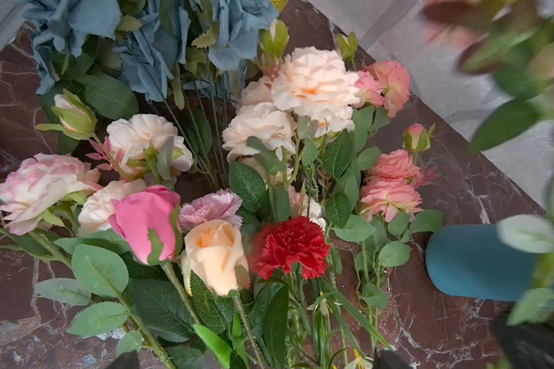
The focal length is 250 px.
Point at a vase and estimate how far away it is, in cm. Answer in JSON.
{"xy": [474, 266], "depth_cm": 32.7}
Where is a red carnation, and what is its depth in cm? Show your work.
Location: (289, 243)
Edge pixels: (253, 248), (330, 247)
Size in the image = sqrt((330 - 253)^2 + (248 - 247)^2) = 77 px
Real size: about 6.5 cm
Depth = focal length * real size / size in the image = 250 * 6.5 / 77 = 21.1 cm
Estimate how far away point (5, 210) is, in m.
0.194
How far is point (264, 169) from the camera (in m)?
0.245
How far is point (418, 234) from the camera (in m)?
0.396
